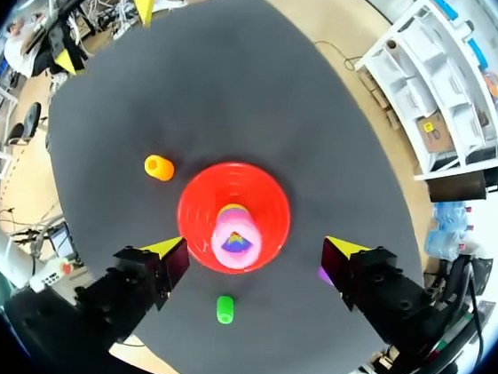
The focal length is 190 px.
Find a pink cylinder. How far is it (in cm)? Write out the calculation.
Location: (235, 238)
Edge pixels: (212, 236), (260, 236)
Apparent size = 260 - 212 = 48 px
True size: about 3.3 cm
Distance from the camera = focal length * true size / apparent size = 190 * 3.3 / 48 = 13.1 cm
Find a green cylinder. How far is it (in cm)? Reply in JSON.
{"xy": [224, 302], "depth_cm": 24.8}
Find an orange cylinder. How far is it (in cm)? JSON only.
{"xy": [159, 167], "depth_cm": 22.5}
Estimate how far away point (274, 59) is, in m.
0.331
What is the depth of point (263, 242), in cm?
26.5
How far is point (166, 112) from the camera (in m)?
0.285
